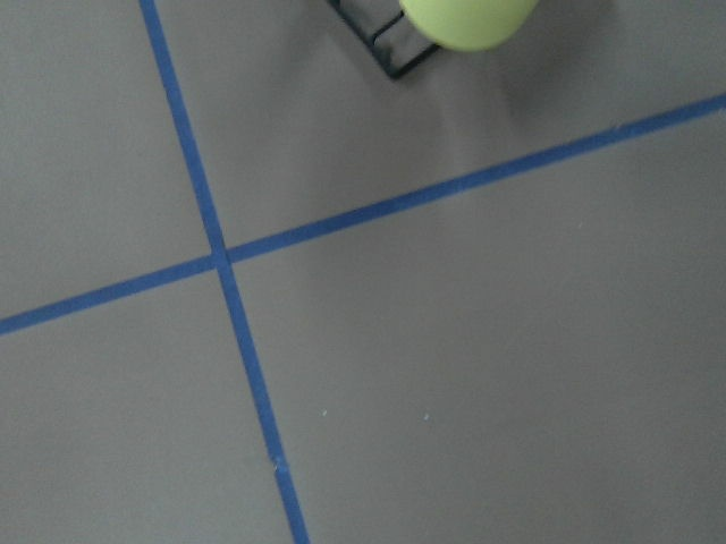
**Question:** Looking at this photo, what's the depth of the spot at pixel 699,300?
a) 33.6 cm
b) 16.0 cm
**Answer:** a

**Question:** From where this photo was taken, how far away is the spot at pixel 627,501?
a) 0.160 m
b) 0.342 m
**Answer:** b

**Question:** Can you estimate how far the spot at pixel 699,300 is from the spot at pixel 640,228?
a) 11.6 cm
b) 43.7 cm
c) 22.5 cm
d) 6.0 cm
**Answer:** d

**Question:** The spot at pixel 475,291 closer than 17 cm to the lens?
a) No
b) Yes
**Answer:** a

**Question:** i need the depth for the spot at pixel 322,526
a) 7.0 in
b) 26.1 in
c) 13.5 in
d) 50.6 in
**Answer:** c

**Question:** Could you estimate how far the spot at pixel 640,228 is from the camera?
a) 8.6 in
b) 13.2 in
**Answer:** b

